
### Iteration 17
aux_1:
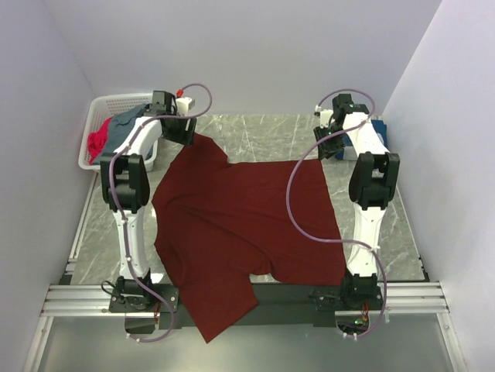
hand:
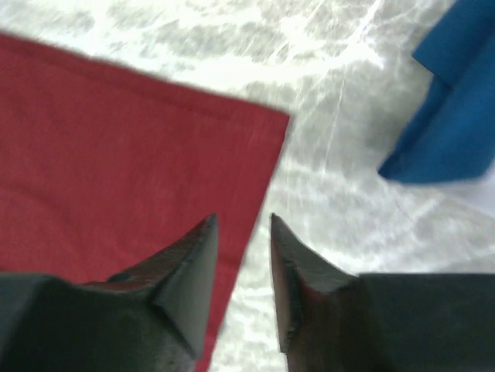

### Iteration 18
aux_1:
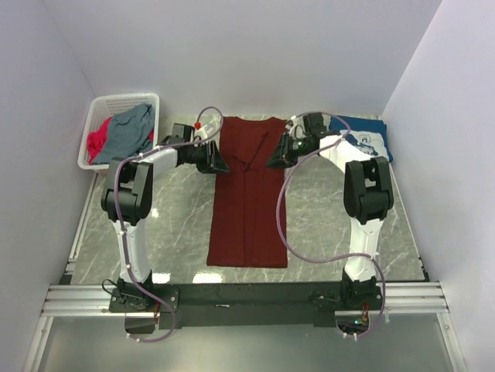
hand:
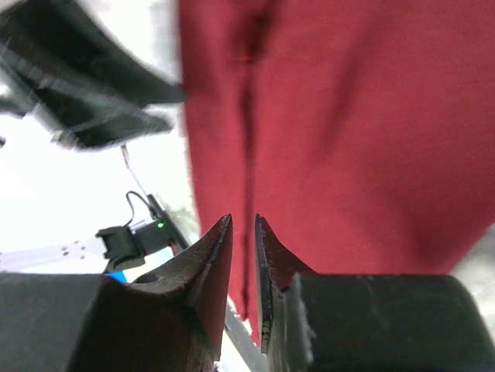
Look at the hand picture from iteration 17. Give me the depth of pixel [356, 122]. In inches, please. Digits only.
6.8
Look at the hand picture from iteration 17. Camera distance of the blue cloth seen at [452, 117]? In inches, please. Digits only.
5.1
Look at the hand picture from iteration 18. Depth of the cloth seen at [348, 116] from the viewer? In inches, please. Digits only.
5.6
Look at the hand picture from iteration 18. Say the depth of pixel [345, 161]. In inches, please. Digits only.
6.1
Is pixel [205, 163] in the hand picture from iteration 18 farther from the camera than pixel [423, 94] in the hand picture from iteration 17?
yes
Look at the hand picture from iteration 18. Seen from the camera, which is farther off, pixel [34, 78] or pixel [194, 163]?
pixel [194, 163]
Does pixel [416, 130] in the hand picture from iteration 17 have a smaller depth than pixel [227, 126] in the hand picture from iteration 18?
yes
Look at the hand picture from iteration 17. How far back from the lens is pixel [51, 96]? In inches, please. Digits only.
7.3
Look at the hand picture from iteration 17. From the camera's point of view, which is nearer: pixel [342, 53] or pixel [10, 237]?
pixel [342, 53]
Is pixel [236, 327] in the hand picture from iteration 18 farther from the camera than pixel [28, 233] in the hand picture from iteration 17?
yes
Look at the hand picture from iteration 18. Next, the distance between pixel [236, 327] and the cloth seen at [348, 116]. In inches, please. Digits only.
18.0
